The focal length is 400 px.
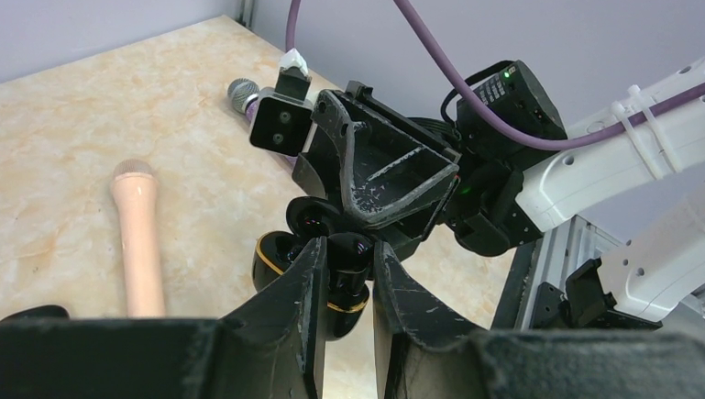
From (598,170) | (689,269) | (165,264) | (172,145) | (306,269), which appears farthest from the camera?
(172,145)

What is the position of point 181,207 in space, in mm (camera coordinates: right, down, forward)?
(-210, 10, 482)

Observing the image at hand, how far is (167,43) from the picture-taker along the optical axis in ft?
2.237

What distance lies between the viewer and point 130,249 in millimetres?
396

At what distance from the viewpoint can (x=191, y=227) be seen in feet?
1.538

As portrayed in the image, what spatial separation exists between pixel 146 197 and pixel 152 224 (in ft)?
0.105

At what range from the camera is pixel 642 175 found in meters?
0.283

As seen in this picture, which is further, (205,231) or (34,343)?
(205,231)

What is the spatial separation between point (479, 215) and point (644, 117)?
129 mm

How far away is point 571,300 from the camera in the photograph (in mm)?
456

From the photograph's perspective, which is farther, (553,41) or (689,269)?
(553,41)

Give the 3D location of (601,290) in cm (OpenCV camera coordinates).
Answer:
(26.3, 9.6, 41.6)

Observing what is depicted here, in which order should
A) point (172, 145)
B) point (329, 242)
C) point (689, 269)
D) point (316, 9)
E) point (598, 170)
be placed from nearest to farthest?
point (329, 242) → point (598, 170) → point (689, 269) → point (172, 145) → point (316, 9)

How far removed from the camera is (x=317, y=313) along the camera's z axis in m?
0.117

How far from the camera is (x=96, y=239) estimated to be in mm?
422

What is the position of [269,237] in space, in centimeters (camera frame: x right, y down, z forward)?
(-3.6, 1.6, 17.3)

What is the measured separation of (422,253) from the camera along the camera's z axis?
0.560m

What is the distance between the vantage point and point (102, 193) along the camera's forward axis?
459 millimetres

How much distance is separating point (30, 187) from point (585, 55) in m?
0.756

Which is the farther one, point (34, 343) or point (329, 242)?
point (329, 242)

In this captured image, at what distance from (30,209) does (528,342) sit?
529 mm

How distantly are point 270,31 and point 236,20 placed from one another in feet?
0.253

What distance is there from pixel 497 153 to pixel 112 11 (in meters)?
0.614
